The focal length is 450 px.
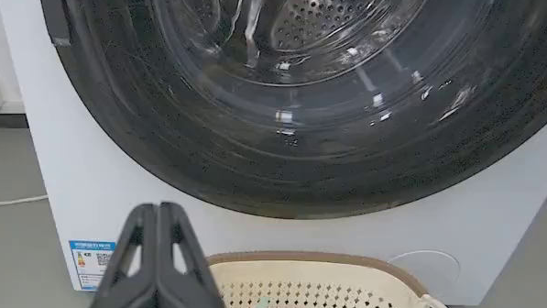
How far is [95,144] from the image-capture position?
0.50m

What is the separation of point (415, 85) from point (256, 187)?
19.3 centimetres

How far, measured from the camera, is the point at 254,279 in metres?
0.60

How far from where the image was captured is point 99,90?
42.7cm

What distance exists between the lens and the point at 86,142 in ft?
1.63

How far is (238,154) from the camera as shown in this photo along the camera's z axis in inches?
19.17

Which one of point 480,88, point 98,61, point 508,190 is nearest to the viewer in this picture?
point 98,61

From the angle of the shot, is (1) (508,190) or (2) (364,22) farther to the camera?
(1) (508,190)

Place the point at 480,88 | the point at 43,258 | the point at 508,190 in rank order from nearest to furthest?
1. the point at 480,88
2. the point at 508,190
3. the point at 43,258

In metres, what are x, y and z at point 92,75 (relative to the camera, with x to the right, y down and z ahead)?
(-0.176, -0.078, 0.418)

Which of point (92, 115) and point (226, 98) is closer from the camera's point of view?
point (92, 115)

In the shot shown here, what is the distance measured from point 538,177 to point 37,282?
72.7 centimetres

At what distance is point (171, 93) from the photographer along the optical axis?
45.9 centimetres

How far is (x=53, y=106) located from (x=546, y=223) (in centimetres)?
89.8

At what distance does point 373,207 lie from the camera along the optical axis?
0.53m

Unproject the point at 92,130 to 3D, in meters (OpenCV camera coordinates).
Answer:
(-0.205, -0.028, 0.487)

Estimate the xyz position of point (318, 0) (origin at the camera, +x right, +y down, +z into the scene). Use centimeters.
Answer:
(4.3, -15.9, 49.9)

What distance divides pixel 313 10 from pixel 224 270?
0.33m

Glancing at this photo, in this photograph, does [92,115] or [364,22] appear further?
[364,22]

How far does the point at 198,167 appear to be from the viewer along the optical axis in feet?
1.60

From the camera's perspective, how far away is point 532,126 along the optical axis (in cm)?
47.7

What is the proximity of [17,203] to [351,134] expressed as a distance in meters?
0.71

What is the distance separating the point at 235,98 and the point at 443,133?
0.21 meters
